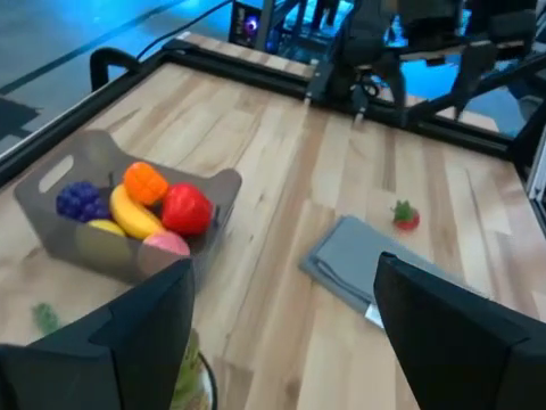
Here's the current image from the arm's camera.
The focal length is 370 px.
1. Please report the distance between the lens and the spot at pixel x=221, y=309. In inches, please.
I'd say 15 inches.
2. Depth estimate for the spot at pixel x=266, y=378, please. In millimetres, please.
Its depth is about 334 millimetres.
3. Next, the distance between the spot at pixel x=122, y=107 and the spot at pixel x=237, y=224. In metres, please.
roughly 0.32 metres
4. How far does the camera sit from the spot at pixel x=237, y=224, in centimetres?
Depth: 47 centimetres.
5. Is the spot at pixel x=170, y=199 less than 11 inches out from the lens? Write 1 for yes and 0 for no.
0
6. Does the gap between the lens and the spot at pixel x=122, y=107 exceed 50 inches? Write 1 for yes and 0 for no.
0
